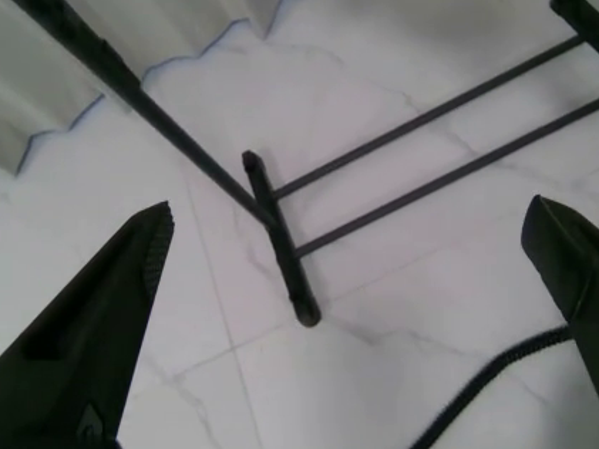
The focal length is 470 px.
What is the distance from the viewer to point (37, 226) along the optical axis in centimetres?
118.0

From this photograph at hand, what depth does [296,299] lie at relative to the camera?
82.1cm

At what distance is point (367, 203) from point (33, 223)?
0.867 metres

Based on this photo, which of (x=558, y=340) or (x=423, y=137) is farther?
(x=423, y=137)

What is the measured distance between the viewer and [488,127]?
0.855 metres

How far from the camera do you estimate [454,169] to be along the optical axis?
84.7cm

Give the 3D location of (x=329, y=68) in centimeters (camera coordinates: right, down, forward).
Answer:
(6.9, -35.4, 104.7)

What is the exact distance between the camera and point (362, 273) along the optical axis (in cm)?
83.9

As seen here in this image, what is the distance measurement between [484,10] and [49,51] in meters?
0.962

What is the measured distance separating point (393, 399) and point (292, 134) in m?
0.578

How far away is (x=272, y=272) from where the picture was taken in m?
0.903

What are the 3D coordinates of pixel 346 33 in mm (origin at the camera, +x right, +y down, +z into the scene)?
(110, -445, 1070)

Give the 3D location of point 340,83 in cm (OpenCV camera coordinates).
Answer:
(9.2, -31.4, 102.1)

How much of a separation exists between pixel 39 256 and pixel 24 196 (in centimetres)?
20.0

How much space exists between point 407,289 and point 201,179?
0.520 m

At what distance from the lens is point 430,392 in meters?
0.721

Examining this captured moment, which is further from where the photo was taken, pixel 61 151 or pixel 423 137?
pixel 61 151

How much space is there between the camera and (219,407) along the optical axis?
83.8cm

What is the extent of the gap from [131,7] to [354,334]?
89.0cm

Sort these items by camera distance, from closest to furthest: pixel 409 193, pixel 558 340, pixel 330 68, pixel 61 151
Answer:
pixel 558 340, pixel 409 193, pixel 330 68, pixel 61 151

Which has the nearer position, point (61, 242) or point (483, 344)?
point (483, 344)

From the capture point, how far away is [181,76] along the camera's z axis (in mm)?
1203

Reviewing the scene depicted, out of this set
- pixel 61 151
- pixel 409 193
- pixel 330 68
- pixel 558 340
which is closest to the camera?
pixel 558 340
